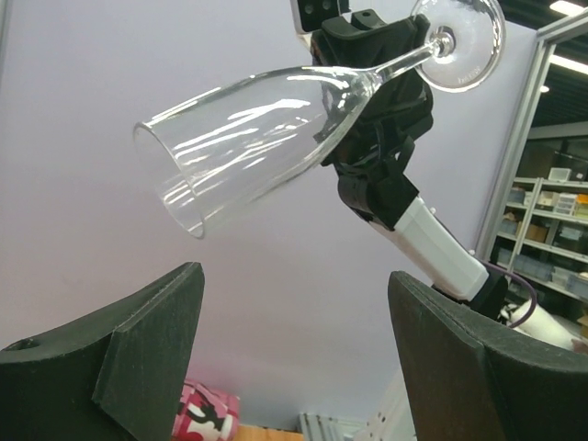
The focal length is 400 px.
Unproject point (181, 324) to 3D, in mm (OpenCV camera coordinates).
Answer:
(-35, 33, 123)

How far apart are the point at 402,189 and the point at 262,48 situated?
463mm

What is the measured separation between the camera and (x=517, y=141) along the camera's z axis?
81.4 cm

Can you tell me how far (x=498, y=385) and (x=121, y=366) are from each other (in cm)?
7.2

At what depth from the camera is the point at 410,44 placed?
0.286 metres

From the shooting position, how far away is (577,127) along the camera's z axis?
14.890ft

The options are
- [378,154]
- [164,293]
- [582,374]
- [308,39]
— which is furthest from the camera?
[378,154]

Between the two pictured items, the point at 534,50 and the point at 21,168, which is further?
the point at 534,50

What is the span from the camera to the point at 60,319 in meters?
0.800

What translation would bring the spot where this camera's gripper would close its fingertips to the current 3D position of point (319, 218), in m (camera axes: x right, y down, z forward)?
(0.052, -0.025, 0.675)

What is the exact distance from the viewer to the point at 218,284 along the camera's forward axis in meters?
0.824

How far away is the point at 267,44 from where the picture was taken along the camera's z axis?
0.757 metres

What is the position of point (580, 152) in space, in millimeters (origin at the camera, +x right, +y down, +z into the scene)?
(3240, -764, 4435)

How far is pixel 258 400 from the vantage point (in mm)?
875

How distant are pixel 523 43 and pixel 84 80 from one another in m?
0.861

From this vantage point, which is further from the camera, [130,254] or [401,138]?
[130,254]

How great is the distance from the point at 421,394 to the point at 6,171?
2.853 feet

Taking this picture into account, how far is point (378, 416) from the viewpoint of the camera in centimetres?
56.2

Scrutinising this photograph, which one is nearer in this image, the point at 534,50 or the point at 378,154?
the point at 378,154

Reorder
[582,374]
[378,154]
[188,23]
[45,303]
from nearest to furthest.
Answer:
1. [582,374]
2. [378,154]
3. [188,23]
4. [45,303]

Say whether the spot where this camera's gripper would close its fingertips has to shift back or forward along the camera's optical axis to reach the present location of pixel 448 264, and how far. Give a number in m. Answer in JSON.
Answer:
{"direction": "forward", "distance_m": 0.346}

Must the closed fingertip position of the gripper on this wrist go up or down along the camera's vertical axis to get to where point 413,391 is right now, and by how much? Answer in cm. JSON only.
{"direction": "down", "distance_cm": 2.9}

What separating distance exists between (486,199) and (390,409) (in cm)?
51.2

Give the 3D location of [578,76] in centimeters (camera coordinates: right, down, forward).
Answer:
(272.6, -137.8, 375.9)

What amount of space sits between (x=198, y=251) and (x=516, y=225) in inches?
194.28

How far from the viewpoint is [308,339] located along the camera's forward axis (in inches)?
34.05

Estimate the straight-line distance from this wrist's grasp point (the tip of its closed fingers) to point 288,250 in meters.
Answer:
0.680
